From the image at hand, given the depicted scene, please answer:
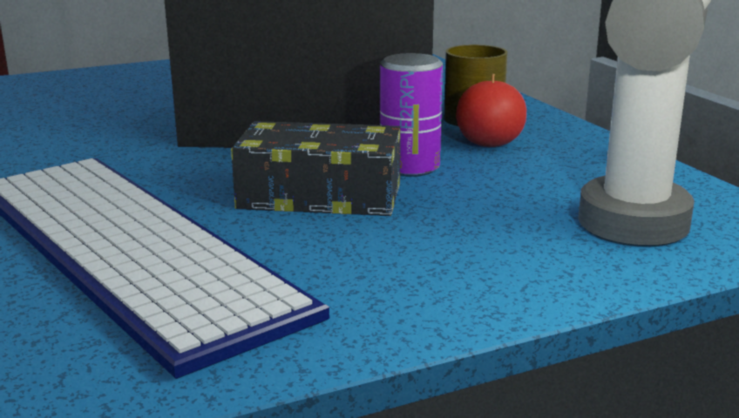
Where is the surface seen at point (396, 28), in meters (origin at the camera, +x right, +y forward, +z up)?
(0.030, 0.996, 0.201)

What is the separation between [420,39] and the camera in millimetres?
999

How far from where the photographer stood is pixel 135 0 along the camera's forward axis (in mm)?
4474

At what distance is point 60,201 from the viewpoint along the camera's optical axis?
2.847 ft

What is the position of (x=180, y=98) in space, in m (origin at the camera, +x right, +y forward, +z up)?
(-0.219, 1.044, 0.128)

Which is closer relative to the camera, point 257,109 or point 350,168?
point 350,168

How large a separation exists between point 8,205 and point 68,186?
0.201 ft

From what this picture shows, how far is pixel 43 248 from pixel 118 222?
70mm

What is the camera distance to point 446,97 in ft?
3.75

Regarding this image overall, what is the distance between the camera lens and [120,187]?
89.9 centimetres

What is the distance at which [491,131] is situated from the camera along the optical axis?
3.358 ft

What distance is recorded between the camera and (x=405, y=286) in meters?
0.74

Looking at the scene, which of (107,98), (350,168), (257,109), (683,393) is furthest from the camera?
(683,393)

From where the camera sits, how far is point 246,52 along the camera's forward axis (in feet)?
3.34

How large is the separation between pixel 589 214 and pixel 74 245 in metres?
0.46

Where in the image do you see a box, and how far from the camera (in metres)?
(317, 168), 0.862 metres

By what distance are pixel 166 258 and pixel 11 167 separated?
355mm

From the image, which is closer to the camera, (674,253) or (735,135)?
(674,253)
